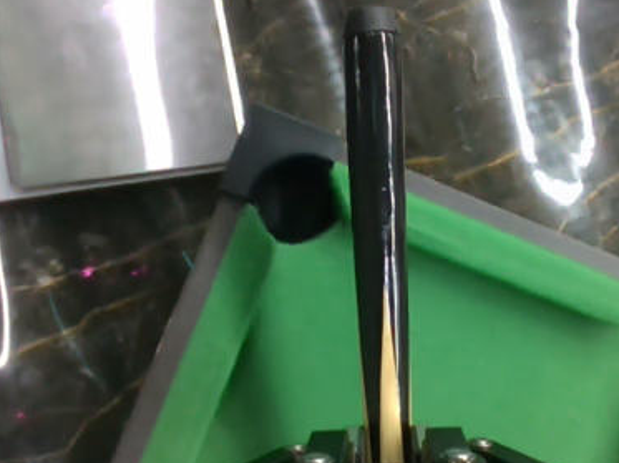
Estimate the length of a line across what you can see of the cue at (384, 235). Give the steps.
True size ≈ 1.0 cm
Edge pixels: (354, 236), (404, 235)
Apparent size = √((404 − 354)² + (236 − 235)²) = 50 px
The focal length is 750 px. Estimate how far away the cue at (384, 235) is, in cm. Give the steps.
Distance from the camera = focal length × true size ÷ apparent size = 750 × 1.0 ÷ 50 = 15.0 cm
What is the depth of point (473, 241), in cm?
30.4
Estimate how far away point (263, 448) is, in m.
0.30
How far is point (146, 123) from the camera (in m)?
0.34
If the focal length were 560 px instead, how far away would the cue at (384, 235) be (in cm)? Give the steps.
Distance from the camera = focal length × true size ÷ apparent size = 560 × 1.0 ÷ 50 = 11.2 cm
